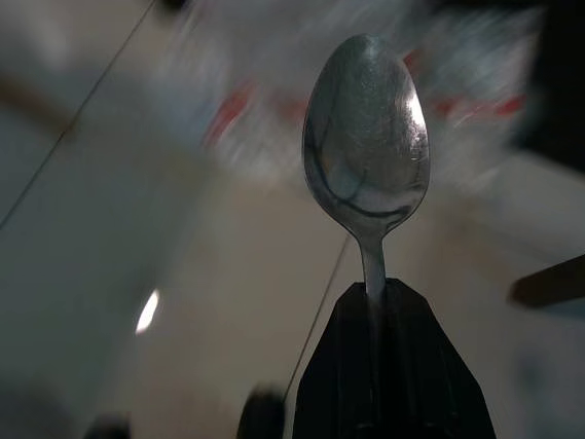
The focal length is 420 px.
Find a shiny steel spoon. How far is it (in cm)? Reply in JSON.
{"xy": [365, 135], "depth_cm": 11.9}
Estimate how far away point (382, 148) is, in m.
0.120
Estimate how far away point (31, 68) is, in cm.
83.8
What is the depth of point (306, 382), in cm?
7.1
